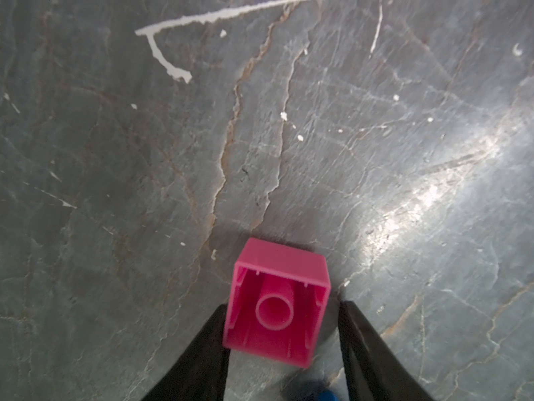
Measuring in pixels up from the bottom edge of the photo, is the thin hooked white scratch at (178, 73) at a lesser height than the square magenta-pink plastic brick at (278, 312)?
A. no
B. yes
A.

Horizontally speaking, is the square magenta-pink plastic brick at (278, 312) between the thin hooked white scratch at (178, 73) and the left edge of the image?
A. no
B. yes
A.

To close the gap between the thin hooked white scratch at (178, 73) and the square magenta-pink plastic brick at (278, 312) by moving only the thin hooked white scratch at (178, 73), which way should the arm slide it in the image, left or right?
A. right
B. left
A.

